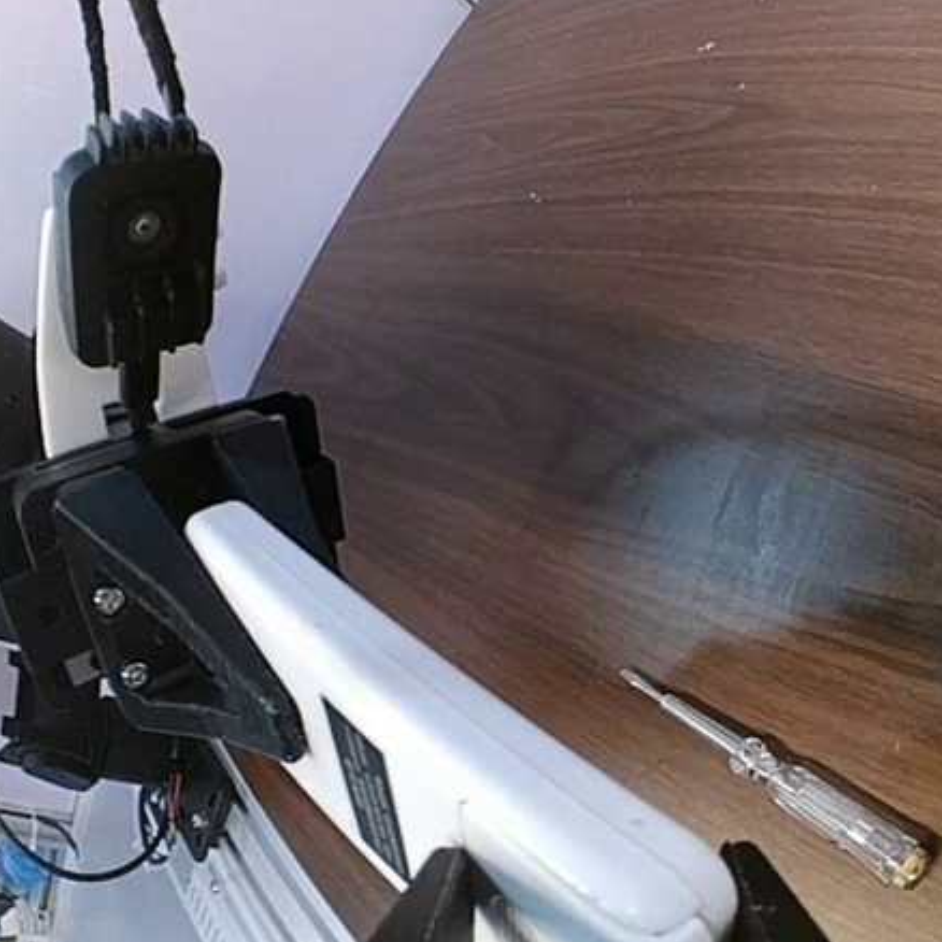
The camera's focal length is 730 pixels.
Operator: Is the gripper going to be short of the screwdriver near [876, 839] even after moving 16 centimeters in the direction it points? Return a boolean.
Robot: False
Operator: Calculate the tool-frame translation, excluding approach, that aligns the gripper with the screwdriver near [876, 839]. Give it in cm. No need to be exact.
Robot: 8 to the right, 8 down
